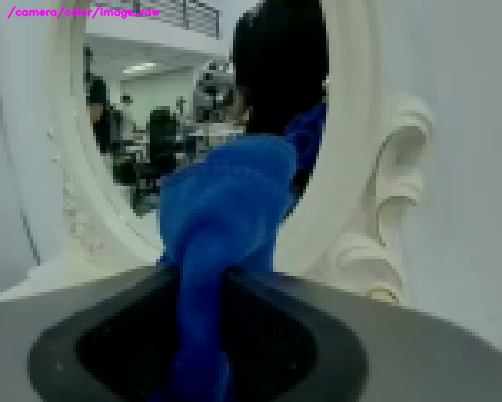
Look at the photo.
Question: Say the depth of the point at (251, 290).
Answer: approx. 3.6 in

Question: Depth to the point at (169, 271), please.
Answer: approx. 3.9 in

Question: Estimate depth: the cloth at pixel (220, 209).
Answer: approx. 4.1 in

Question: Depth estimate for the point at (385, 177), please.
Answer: approx. 8.6 in

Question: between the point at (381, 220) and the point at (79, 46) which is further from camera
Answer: the point at (79, 46)

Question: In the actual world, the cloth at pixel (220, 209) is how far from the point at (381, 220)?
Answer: approx. 7.6 in

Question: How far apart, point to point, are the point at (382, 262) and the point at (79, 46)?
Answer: approx. 22.9 in

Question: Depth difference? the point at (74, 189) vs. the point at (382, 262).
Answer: approx. 6.9 in

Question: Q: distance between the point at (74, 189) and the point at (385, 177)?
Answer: approx. 20.3 in

